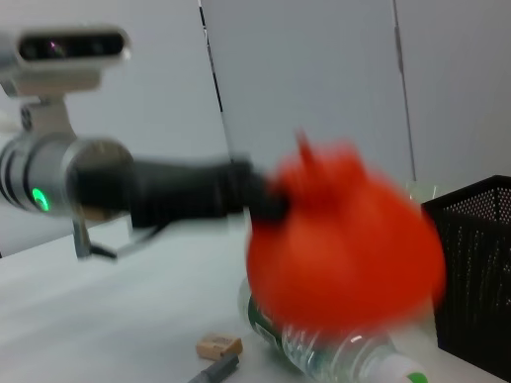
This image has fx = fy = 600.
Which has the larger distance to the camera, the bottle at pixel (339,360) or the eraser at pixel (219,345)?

eraser

